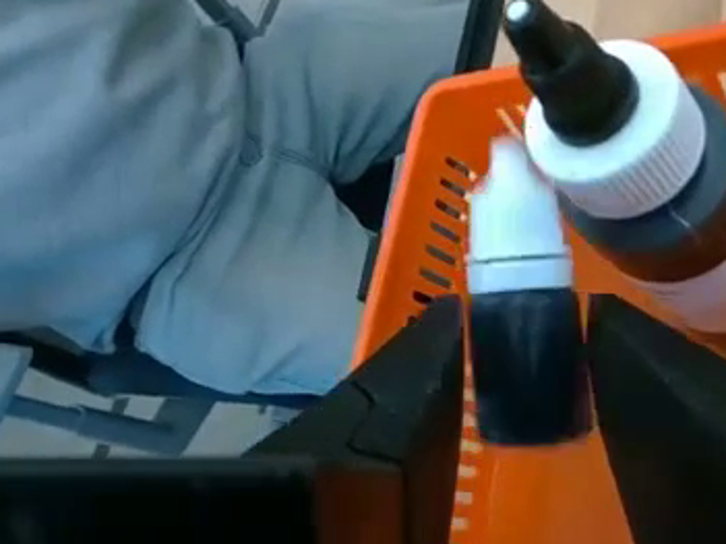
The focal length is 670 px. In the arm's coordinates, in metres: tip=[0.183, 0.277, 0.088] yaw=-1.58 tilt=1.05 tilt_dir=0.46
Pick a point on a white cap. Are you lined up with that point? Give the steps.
White cap: pixel (516, 220)
Going straight down, the gripper lands at: (718, 418)
Error right in the picture ≈ 0.010 m (measured in the arm's xy plane; from this camera angle, the point appears left of the landing spot)
Error up in the picture ≈ 0.008 m
Picture right, in the arm's axes = (cos(yaw), sin(yaw)) = (cos(-1.58), sin(-1.58)) = (-0.009, -1.000)
Picture up, in the arm's axes = (-sin(yaw), cos(yaw)) = (1.000, -0.009)
Move = error right · picture right + error up · picture up = 0.010 · (-0.009, -1.000) + 0.008 · (1.000, -0.009) = (0.008, -0.010) m
Target = tip + move = (0.183, 0.277) + (0.008, -0.010) = (0.191, 0.267) m
Length of the move = √(0.008² + (-0.010)²) = 0.013 m
Lined up (within 0.02 m)? 0.013 < 0.02, so yes
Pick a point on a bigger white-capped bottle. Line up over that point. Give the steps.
Bigger white-capped bottle: pixel (662, 203)
Going straight down, the gripper lands at: (718, 418)
Error right in the picture ≈ 0.024 m (measured in the arm's xy plane; from this camera angle, the point appears left of the landing spot)
Error up in the picture ≈ 0.017 m
Picture right, in the arm's axes = (cos(yaw), sin(yaw)) = (cos(-1.58), sin(-1.58)) = (-0.009, -1.000)
Picture up, in the arm's axes = (-sin(yaw), cos(yaw)) = (1.000, -0.009)
Move = error right · picture right + error up · picture up = 0.024 · (-0.009, -1.000) + 0.017 · (1.000, -0.009) = (0.017, -0.024) m
Target = tip + move = (0.183, 0.277) + (0.017, -0.024) = (0.200, 0.253) m
Length of the move = √(0.017² + (-0.024)²) = 0.029 m
Lined up to begin with (within 0.02 m)? 0.029 ≥ 0.02, so no
